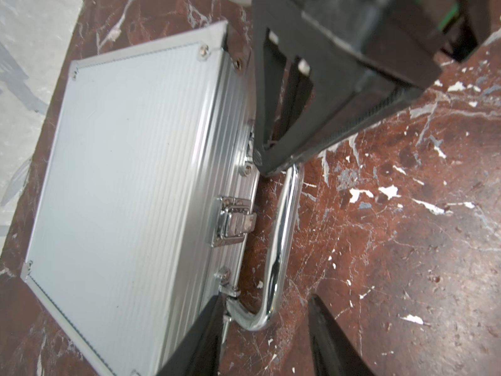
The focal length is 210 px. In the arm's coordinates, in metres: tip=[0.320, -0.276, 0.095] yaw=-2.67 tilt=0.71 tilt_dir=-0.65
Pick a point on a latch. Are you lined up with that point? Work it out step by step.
Latch: pixel (235, 225)
Spot straight below the gripper: (300, 267)
Error right in the picture ≈ -0.031 m
Error up in the picture ≈ 0.033 m
Picture right, in the arm's axes = (cos(yaw), sin(yaw)) = (cos(-2.67), sin(-2.67)) = (-0.891, -0.454)
Picture up, in the arm's axes = (-sin(yaw), cos(yaw)) = (0.454, -0.891)
Move = error right * picture right + error up * picture up = -0.031 * (-0.891, -0.454) + 0.033 * (0.454, -0.891) = (0.043, -0.015) m
Goal = tip + move = (0.320, -0.276) + (0.043, -0.015) = (0.363, -0.291) m
Length of the move = sqrt(0.043^2 + (-0.015)^2) = 0.046 m
Lined up (within 0.02 m)? 0.046 >= 0.02, so no
